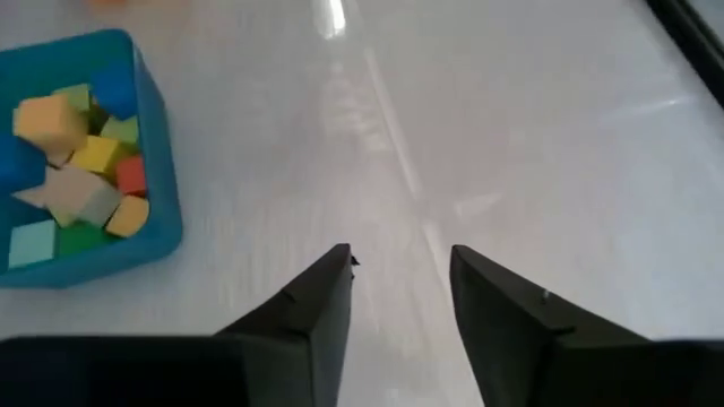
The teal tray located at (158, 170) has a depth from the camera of 10.9 inches.
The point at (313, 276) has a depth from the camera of 3.2 inches.
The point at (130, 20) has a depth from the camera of 15.4 inches.
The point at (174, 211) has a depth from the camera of 11.5 inches.
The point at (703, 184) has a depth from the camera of 12.8 inches.
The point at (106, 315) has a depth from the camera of 10.9 inches.
